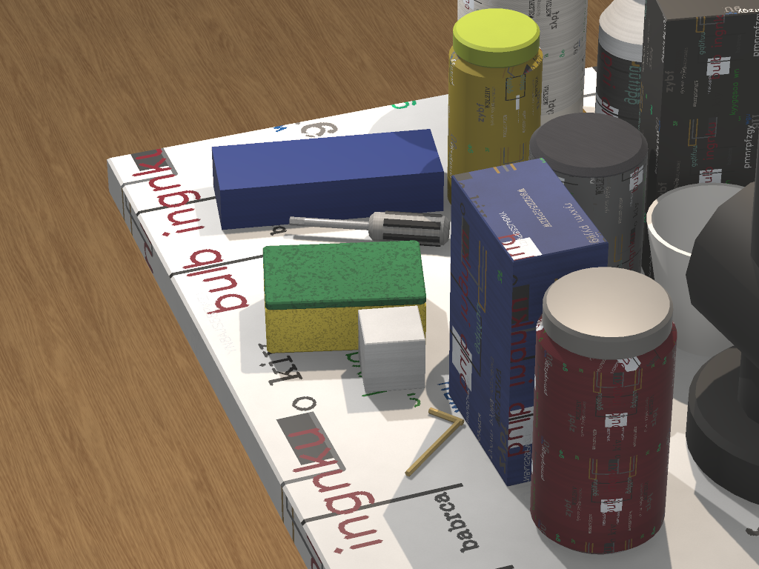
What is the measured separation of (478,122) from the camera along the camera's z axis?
1.834 m

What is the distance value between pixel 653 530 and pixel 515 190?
0.210 meters

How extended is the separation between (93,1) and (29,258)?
0.567 m

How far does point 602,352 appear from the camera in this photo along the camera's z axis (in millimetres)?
1515

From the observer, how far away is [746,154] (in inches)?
69.75

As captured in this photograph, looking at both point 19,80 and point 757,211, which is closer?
point 757,211

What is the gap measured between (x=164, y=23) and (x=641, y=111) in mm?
1704

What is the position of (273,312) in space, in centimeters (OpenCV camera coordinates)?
(-6.6, 1.7, 174.1)

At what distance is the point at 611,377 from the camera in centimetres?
152.0

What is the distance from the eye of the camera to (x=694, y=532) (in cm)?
161.4

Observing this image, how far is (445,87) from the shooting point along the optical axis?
10.832ft

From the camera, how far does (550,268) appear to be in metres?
1.570

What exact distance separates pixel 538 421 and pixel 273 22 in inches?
75.44

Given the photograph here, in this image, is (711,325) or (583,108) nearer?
(711,325)

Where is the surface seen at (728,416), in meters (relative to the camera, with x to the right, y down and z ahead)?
(0.204, 0.077, 1.647)

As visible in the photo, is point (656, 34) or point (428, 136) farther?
point (428, 136)

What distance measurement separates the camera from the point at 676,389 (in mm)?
1728

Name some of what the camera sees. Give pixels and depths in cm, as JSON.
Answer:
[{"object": "jar", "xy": [492, 90], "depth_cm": 181.8}, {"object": "screwdriver", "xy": [391, 227], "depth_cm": 184.9}]
